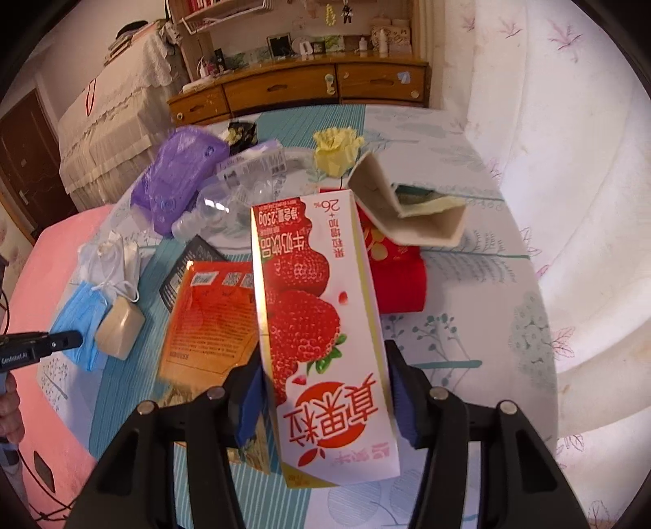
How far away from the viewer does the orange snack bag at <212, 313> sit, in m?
Around 0.164 m
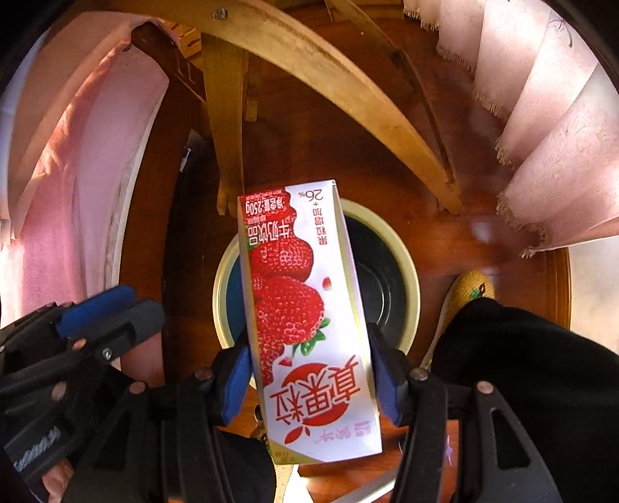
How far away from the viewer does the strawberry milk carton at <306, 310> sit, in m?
Around 0.097 m
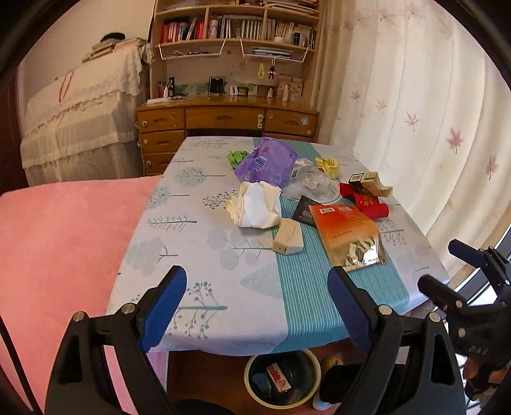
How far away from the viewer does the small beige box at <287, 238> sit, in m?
Around 0.298 m
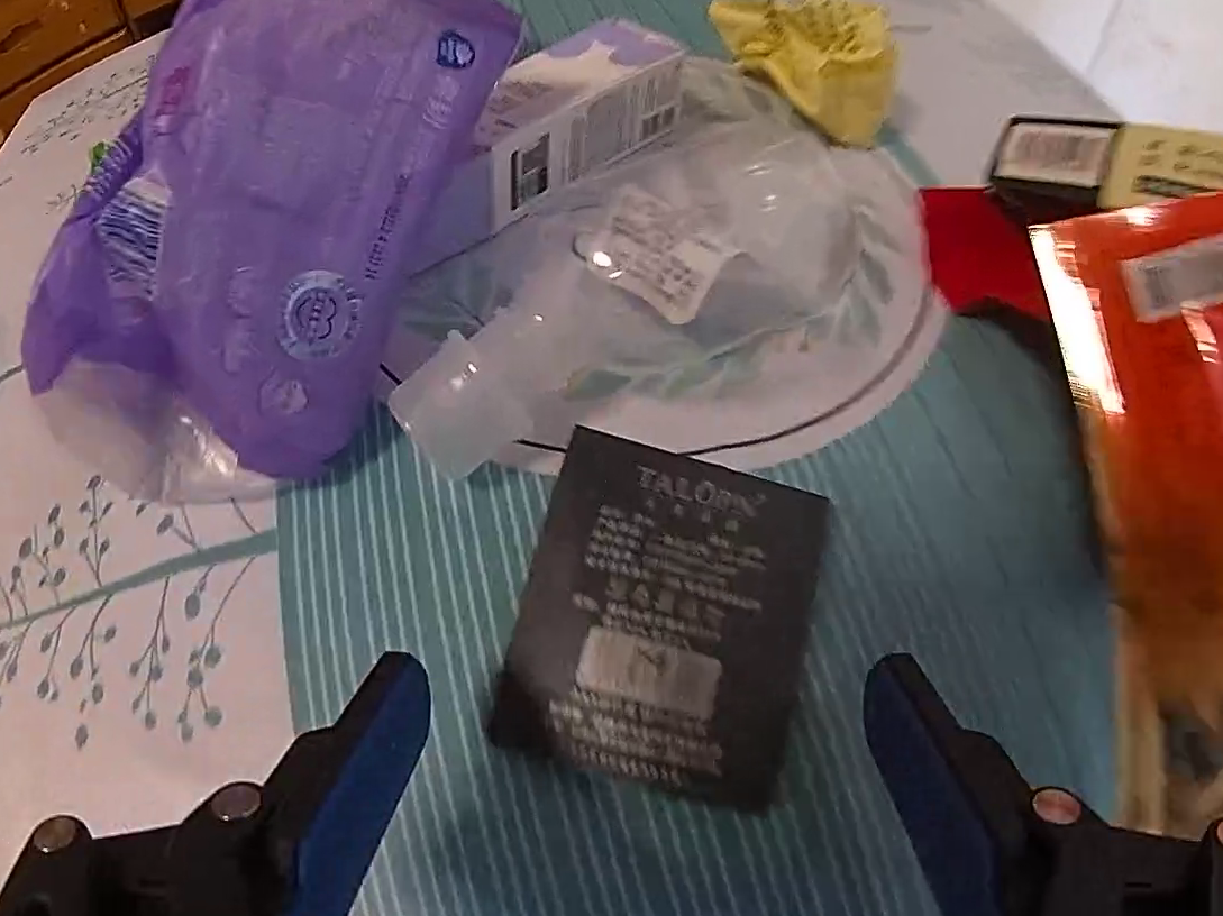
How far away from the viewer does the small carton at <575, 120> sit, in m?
Around 0.184 m
